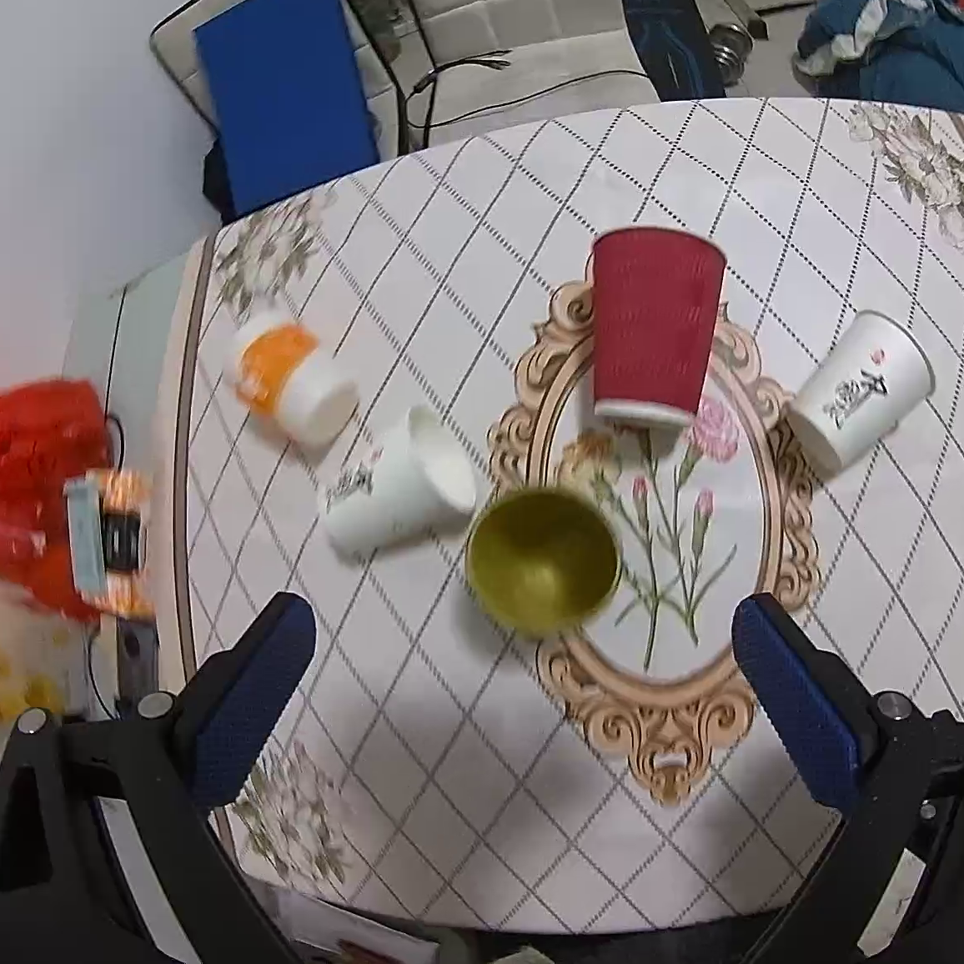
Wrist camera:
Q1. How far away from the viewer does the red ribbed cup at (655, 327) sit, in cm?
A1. 27.3 centimetres

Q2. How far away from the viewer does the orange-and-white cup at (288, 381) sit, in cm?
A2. 32.0 centimetres

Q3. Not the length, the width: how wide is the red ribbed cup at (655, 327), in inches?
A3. 2.9 inches

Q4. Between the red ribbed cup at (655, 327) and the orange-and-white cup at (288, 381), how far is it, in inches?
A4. 9.4 inches

